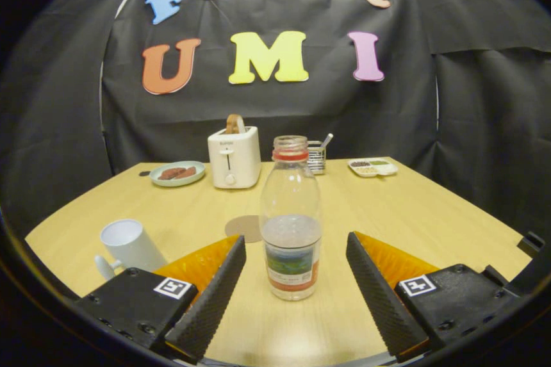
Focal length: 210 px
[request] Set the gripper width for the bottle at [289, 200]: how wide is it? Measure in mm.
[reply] 51
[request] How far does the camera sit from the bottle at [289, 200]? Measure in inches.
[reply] 7
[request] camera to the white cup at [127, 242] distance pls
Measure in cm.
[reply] 17
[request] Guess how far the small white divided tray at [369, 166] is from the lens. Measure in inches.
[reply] 26
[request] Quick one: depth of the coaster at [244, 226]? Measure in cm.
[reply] 37
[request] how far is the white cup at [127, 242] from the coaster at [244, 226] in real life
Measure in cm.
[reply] 23
